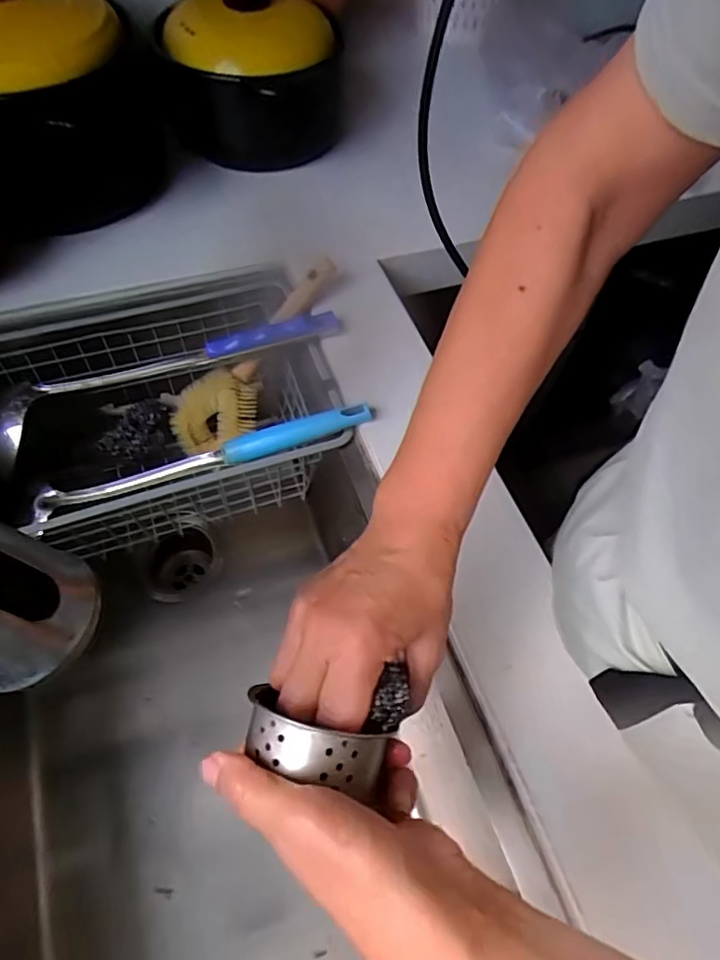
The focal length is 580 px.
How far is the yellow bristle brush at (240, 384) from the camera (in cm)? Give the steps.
Edge pixels: (172, 432), (336, 274)
Actual span across the line of sight ≈ 22.5 cm
Apparent span = sqrt((336 - 172)^2 + (432 - 274)^2) = 228 px
Depth = focal length * actual span / apparent span = 580 * 22.5 / 228 = 57.2 cm
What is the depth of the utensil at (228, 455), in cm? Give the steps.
Edge pixels: (36, 509), (376, 411)
Actual span across the line of sight ≈ 30.7 cm
Apparent span = sqrt((376 - 36)^2 + (509 - 411)^2) = 354 px
Depth = focal length * actual span / apparent span = 580 * 30.7 / 354 = 50.3 cm
